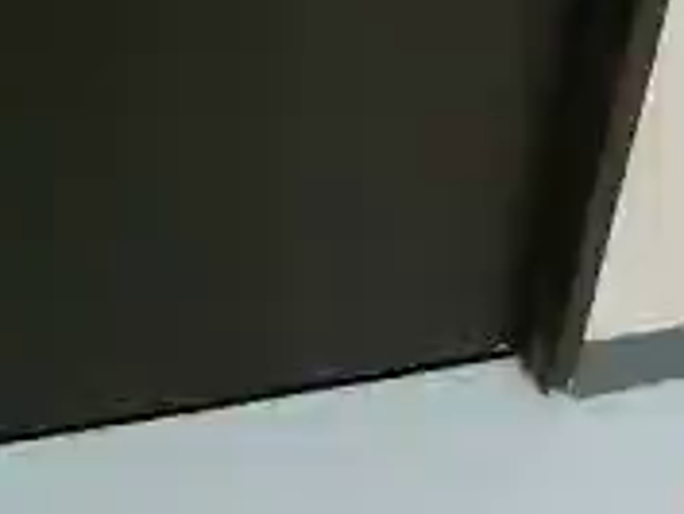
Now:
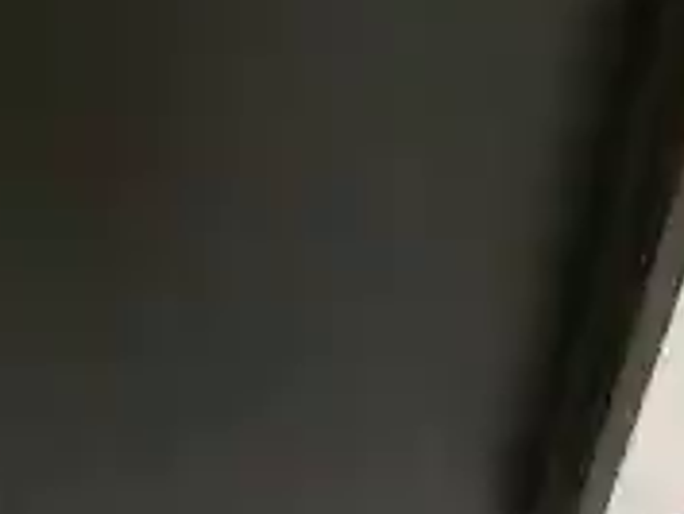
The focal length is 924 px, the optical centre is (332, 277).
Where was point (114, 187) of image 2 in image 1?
[209, 11]
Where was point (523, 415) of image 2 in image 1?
[521, 241]
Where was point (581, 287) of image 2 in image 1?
[567, 122]
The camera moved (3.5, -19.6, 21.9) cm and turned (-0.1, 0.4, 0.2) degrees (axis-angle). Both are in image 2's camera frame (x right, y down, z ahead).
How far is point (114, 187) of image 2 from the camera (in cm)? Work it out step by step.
Match in image 1: (209, 11)
Lens distortion: small
Without the rotation = (209, 11) rotated by (0.1, -0.4, -0.2) degrees = (201, 9)
Parallax in y = 9 - 187 = -178 px
Pixels from centre = 9 - 277 = -268 px
Depth = (focal length * move down - pixels from centre * move ahead) / parallax = (924 * (-19.6) - (-268) * 21.9) / (-178) = (-18110.4 - (-5869.2)) / (-178) = -12241.2 / (-178) = 68.8 cm
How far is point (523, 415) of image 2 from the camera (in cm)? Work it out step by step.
Match in image 1: (521, 241)
Lens distortion: small
Without the rotation = (521, 241) rotated by (0.1, -0.4, -0.2) degrees = (514, 239)
Parallax in y = 239 - 415 = -176 px
Pixels from centre = 239 - 277 = -38 px
Depth = (focal length * move down - pixels from centre * move ahead) / parallax = (924 * (-19.6) - (-38) * 21.9) / (-176) = (-18110.4 - (-832.2)) / (-176) = -17278.2 / (-176) = 98.2 cm
